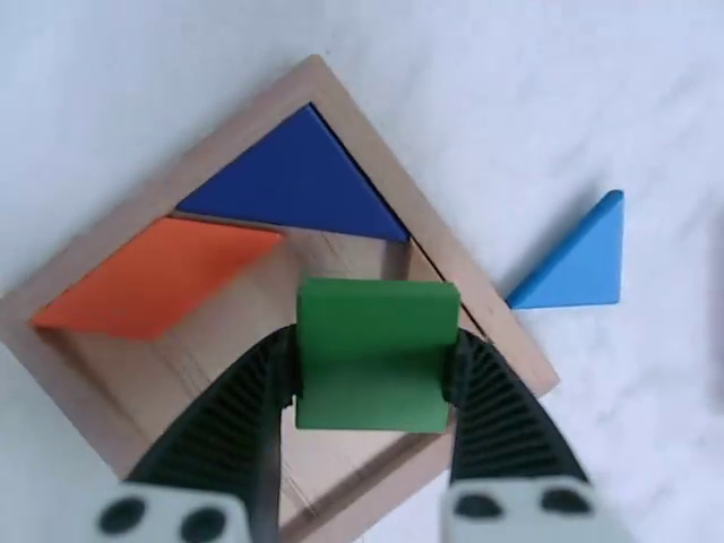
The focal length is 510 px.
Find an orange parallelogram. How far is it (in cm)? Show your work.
Position in the image: (153, 277)
Edges: (129, 242), (185, 316)
Span in pixels = √((185 - 129)² + (316 - 242)²) = 93 px
Actual span ≈ 2.6 cm
Distance = focal length × actual span / span in pixels = 510 × 2.6 / 93 = 14.3 cm
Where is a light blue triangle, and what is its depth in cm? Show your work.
Position in the image: (577, 260)
Edges: (558, 240), (619, 301)
Span in pixels = √((619 - 558)² + (301 - 240)²) = 86 px
Actual span ≈ 2.7 cm
Distance = focal length × actual span / span in pixels = 510 × 2.7 / 86 = 16.0 cm
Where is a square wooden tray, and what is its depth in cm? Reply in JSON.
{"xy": [79, 372], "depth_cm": 14.9}
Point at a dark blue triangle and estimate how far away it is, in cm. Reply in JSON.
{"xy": [296, 182], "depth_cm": 14.7}
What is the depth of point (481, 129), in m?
0.165
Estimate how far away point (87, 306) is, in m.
0.146
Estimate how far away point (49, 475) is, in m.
0.159
